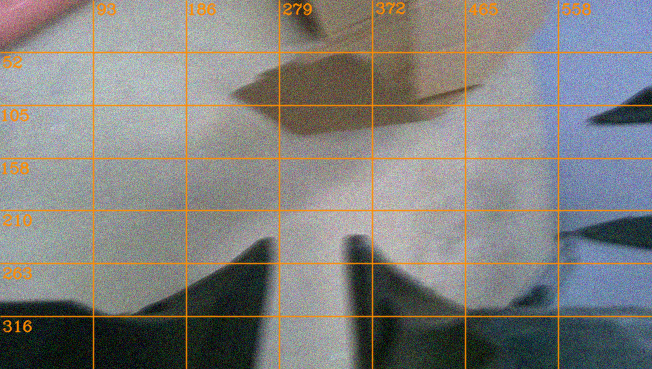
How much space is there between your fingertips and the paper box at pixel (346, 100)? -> Approx. 6.4 cm
